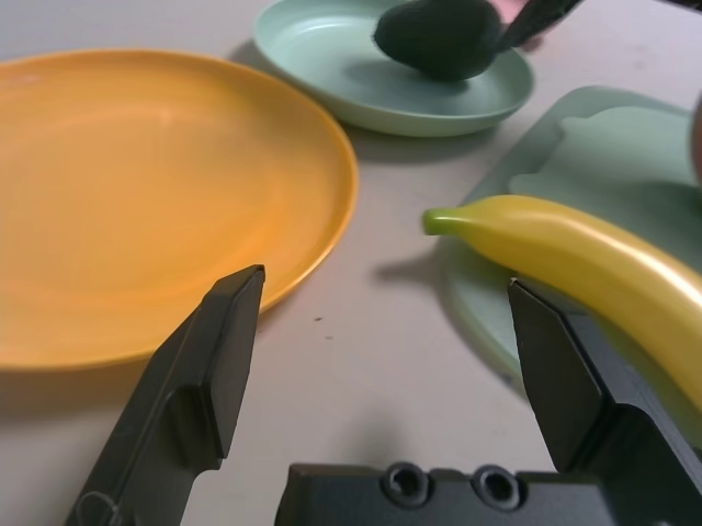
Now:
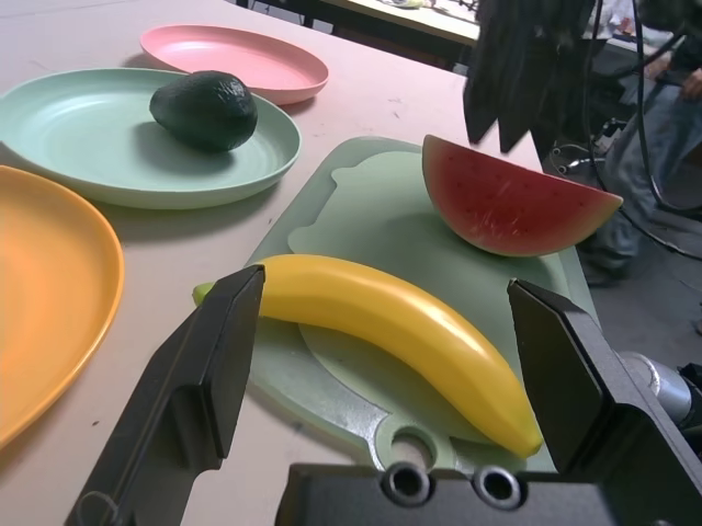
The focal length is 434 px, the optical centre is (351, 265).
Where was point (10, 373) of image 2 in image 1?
[255, 256]
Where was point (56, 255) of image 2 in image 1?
[294, 160]
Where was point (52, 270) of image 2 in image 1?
[290, 172]
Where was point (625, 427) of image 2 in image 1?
on the gripper
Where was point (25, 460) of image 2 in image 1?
[262, 335]
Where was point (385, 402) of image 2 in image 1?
hidden
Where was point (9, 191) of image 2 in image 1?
[262, 95]
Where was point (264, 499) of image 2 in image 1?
[470, 441]
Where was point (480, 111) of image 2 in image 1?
out of view
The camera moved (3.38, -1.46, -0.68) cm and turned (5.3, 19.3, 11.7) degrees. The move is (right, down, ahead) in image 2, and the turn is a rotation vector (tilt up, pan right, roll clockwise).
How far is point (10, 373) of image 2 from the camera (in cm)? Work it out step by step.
Same point in image 1: (255, 256)
Lens distortion: small
Without the rotation = (255, 256) rotated by (-5.3, -19.3, -11.7) degrees = (87, 337)
Shift in x = 87 − 10 = 77 px
Pixels from centre = 87 − 351 = -264 px
Depth = (focal length × move right − pixels from centre × move ahead) / shift = (434 × 3.38 − (-264) × (-0.68)) / 77 = (1466.92 − 179.52) / 77 = 1287.4 / 77 = 16.7 cm
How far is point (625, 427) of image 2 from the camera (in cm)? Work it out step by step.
Same point in image 1: it moves with the camera, so can't triangulate
Estimated depth ≈ 7.7 cm
